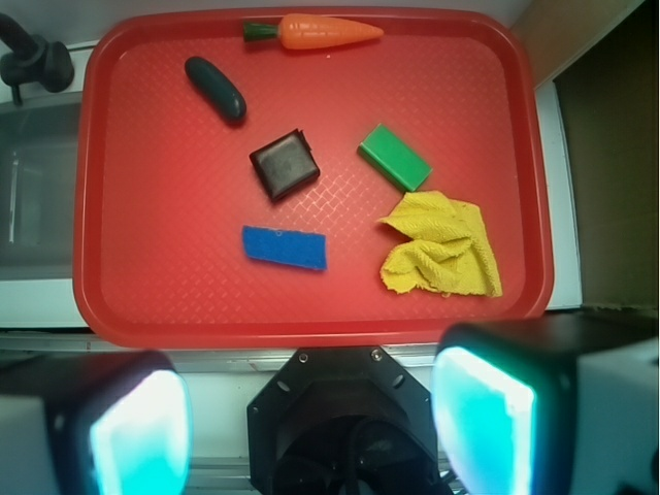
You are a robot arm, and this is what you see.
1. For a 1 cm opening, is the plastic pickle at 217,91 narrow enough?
No.
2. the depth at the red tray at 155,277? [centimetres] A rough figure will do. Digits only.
29
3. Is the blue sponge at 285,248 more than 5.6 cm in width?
No.
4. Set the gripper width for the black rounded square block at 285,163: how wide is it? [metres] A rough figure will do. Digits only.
0.05
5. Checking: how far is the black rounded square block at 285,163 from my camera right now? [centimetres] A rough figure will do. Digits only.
27
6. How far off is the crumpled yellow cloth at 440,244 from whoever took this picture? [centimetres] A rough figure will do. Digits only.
28
